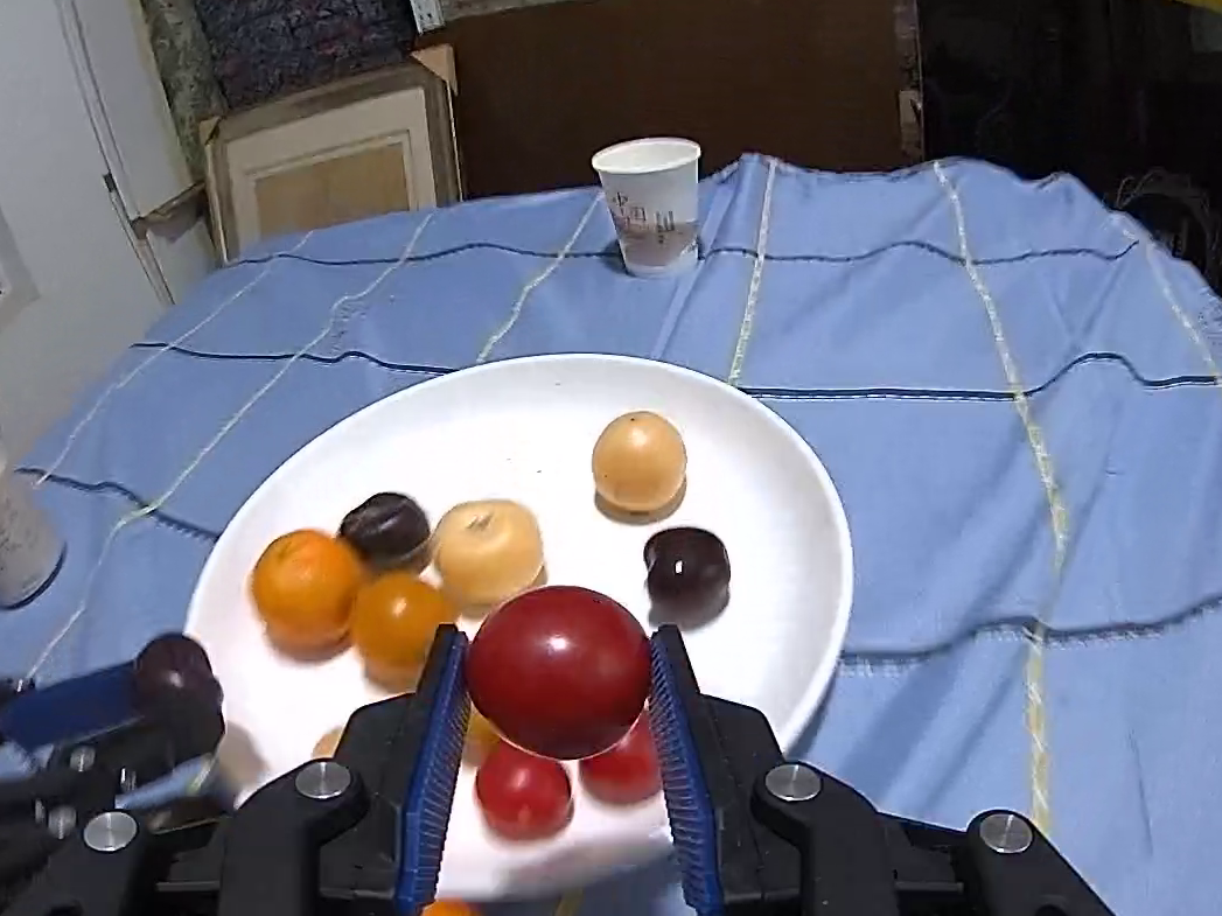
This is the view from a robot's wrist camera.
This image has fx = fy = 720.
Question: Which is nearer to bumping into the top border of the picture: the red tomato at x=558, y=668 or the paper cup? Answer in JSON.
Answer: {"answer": "the paper cup"}

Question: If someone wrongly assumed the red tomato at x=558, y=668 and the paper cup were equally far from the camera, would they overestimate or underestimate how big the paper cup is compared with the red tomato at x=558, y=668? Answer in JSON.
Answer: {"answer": "underestimate"}

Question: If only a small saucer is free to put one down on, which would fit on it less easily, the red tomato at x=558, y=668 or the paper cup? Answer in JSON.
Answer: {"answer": "the paper cup"}

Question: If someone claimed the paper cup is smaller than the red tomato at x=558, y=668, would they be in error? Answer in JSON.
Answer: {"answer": "yes"}

